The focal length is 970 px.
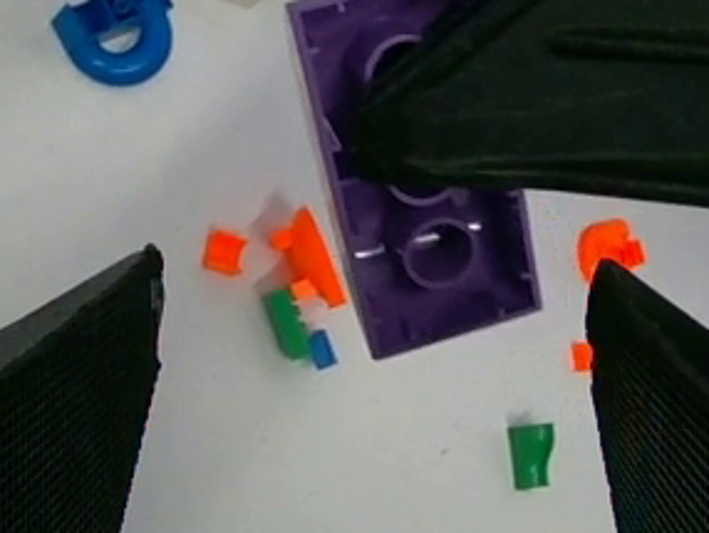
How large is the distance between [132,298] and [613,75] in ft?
0.26

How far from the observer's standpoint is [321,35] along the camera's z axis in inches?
5.61

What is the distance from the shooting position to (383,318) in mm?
165

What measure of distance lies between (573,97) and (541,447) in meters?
0.39

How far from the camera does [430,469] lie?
479 millimetres

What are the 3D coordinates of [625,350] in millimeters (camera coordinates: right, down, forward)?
(34, 11, 123)

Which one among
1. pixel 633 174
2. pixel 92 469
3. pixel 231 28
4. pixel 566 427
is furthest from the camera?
pixel 566 427

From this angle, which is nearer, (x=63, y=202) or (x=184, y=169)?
(x=63, y=202)

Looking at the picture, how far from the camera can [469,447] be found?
0.50m

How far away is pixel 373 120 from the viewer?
0.14m

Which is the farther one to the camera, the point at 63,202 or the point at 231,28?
the point at 231,28

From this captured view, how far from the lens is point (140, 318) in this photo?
0.467 ft

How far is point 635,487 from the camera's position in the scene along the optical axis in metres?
0.12

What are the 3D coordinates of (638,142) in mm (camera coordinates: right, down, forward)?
(45, -19, 149)

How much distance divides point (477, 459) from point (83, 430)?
0.40 meters

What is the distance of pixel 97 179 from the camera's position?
1.344ft

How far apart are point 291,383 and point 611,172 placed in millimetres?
308

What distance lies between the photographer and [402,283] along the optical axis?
16.3cm

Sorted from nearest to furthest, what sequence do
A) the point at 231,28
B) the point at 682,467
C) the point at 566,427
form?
the point at 682,467 → the point at 231,28 → the point at 566,427

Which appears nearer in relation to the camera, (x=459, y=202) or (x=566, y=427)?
(x=459, y=202)

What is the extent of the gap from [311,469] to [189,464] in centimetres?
5.9

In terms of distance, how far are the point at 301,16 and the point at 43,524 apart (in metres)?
0.08

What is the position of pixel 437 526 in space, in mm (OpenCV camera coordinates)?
(40, 123, 475)
